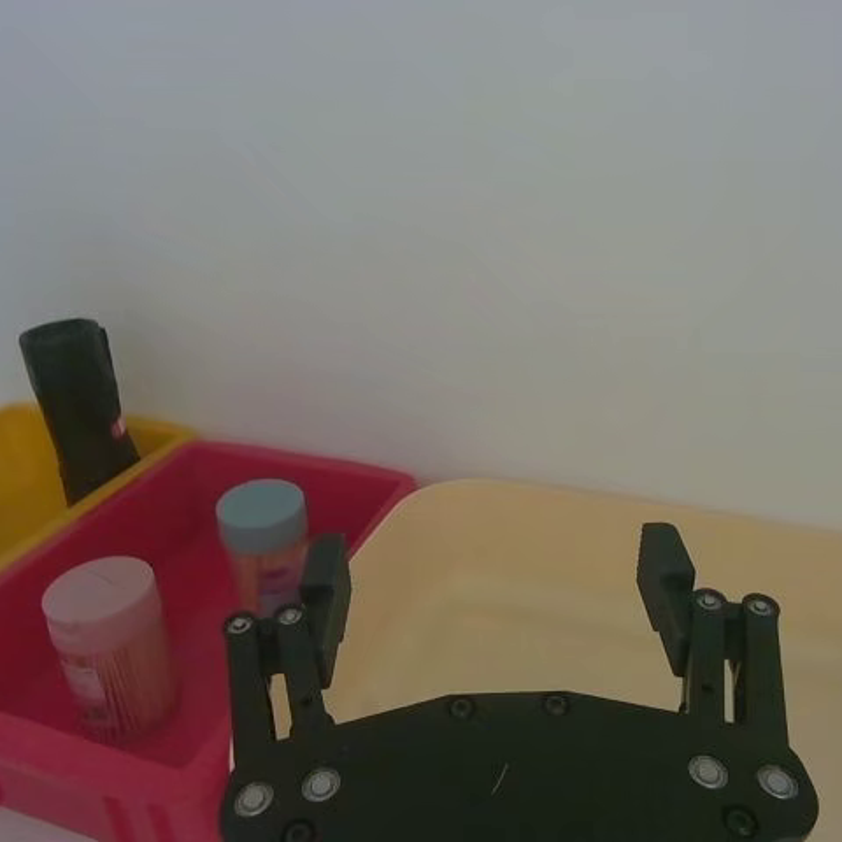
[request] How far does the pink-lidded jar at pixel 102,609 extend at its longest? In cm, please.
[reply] About 9.1 cm
